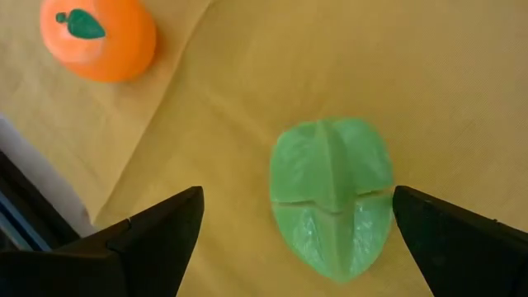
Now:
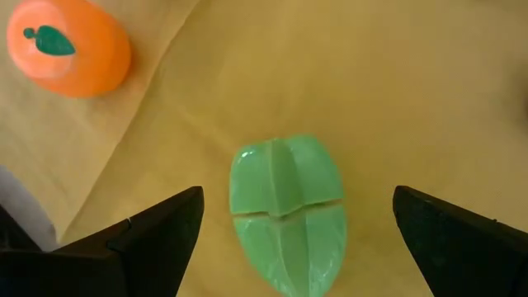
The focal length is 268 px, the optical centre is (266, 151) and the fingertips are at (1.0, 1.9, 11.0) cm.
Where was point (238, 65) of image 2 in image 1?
[266, 46]
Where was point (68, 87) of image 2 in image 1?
[97, 71]
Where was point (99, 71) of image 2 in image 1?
[127, 54]
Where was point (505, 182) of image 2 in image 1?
out of view
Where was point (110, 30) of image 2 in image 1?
[138, 14]
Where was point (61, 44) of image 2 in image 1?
[92, 28]
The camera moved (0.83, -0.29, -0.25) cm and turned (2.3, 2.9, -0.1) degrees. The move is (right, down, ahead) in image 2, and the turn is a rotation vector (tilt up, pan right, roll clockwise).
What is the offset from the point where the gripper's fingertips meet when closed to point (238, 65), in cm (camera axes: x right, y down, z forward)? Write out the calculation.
In image 1: (266, 46)
Lens distortion: small
With the camera's turn undone = (266, 46) rotated by (-2.3, -2.9, 0.1) degrees = (253, 58)
Parallax in x = 253 - 238 = 15 px
Pixels from centre = 253 - 266 = -13 px
Depth = (focal length * move right - pixels from centre * move ahead) / parallax = (268 * 0.83 - (-13) * (-0.25)) / 15 = (222.44 - 3.25) / 15 = 219.19 / 15 = 14.6 cm
Right of the camera = (x - centre x) * depth / focal length = (238 - 266) * 14.6 / 268 = -1.5 cm
Down from the camera = (y - centre y) * depth / focal length = (65 - 151) * 14.6 / 268 = -4.7 cm
From the fingertips = (right, down, depth) - fingertips = (-1.5, -4.7, 14.6) - (1.0, 1.9, 11.0) = (-2.5, -6.6, 3.6) cm
If I closed now, would that point be between the fingertips? no
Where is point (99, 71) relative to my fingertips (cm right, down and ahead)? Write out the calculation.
In image 1: (127, 54)
Lens distortion: small
With the camera's turn undone = (127, 54) rotated by (-2.3, -2.9, 0.1) degrees = (112, 63)
Parallax in x = 112 - 99 = 13 px
Pixels from centre = 112 - 266 = -154 px
Depth = (focal length * move right - pixels from centre * move ahead) / parallax = (268 * 0.83 - (-154) * (-0.25)) / 13 = (222.44 - 38.5) / 13 = 183.94 / 13 = 14.1 cm
Right of the camera: about -8.9 cm
Down from the camera: about -4.3 cm
From the fingertips = (right, down, depth) - fingertips = (-8.9, -4.3, 14.1) - (1.0, 1.9, 11.0) = (-9.9, -6.2, 3.1) cm
If I closed now, would that point be between the fingertips? no
